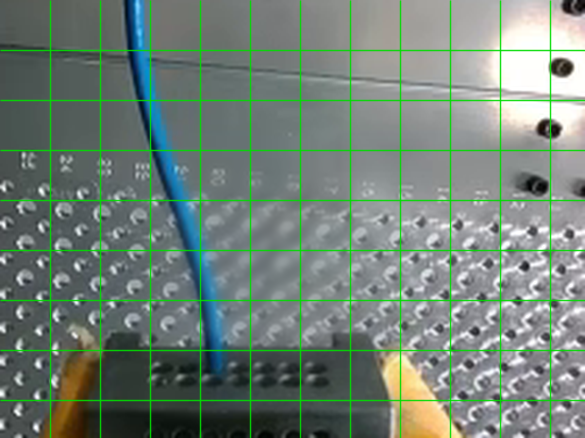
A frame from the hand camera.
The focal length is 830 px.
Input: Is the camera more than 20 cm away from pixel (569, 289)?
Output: yes
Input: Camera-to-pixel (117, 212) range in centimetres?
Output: About 43.9 cm.
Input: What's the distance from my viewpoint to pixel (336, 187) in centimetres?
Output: It's 44.6 cm away.
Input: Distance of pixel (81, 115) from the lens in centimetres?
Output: Looks like 42.5 cm.
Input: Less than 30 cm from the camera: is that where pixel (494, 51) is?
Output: no
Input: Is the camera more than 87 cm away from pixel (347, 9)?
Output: no
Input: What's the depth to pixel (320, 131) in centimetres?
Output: Roughly 43.8 cm.
